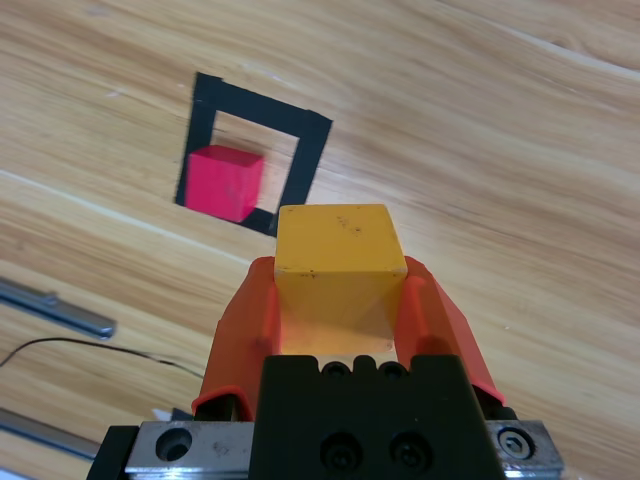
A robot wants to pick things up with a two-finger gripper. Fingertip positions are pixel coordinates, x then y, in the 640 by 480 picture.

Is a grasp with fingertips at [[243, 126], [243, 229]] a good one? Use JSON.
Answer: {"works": true}

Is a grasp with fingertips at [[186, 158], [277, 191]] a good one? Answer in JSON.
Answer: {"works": true}

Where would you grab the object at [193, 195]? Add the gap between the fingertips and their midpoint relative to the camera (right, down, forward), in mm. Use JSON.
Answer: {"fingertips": [[233, 229], [235, 123]], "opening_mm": 80, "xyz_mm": [-63, -51, 289]}

